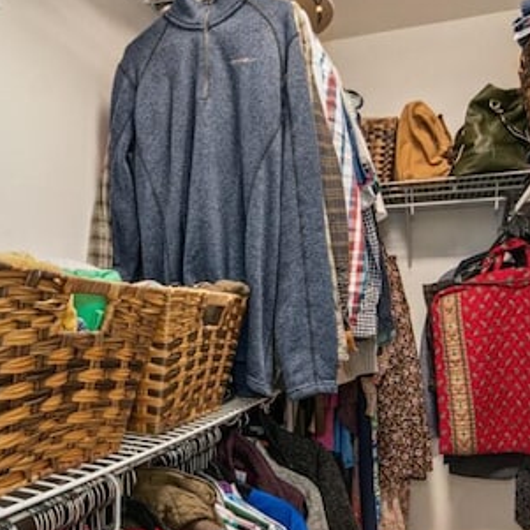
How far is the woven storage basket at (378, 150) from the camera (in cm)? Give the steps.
Edges: (379, 117), (382, 183)
True size ≈ 26.3 cm
Size in pixels = √((382 - 379)² + (183 - 117)²) = 66 px
Focal length ≈ 520 px
Depth = focal length · true size / size in pixels = 520 · 26.3 / 66 = 207.2 cm
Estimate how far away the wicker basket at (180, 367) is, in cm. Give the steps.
Edges: (156, 282), (156, 434)
True size ≈ 25.6 cm
Size in pixels = 434 - 282 = 152 px
Depth = focal length · true size / size in pixels = 520 · 25.6 / 152 = 87.6 cm
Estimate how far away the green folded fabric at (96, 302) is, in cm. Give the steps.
Edges: (92, 267), (92, 331)
True size ≈ 8.2 cm
Size in pixels = 331 - 267 = 64 px
Depth = focal length · true size / size in pixels = 520 · 8.2 / 64 = 66.6 cm
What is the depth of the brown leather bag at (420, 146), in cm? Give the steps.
Edges: (421, 100), (421, 181)
True size ≈ 31.3 cm
Size in pixels = 181 - 100 = 81 px
Depth = focal length · true size / size in pixels = 520 · 31.3 / 81 = 200.9 cm
